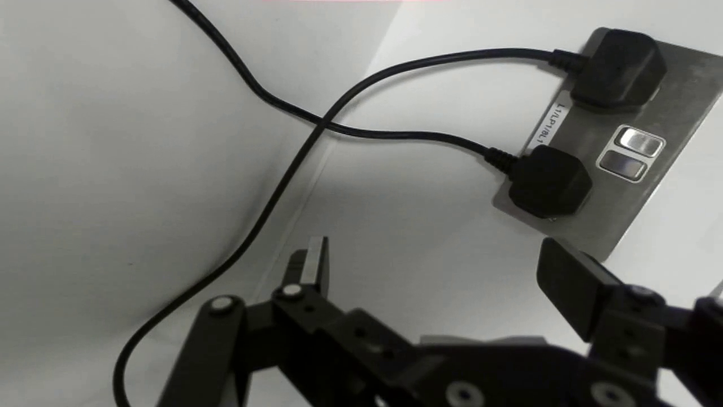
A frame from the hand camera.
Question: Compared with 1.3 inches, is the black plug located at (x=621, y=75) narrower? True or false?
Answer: False

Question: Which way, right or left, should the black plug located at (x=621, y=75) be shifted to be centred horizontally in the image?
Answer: Left

